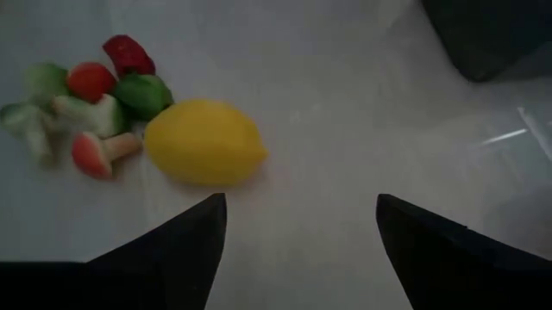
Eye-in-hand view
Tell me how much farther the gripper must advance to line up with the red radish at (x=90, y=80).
0.085 m
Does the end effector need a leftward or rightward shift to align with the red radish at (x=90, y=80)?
Left
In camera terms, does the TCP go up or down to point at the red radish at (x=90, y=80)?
Up
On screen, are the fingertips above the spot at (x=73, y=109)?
No
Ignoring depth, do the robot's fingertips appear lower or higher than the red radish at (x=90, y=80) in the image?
Lower
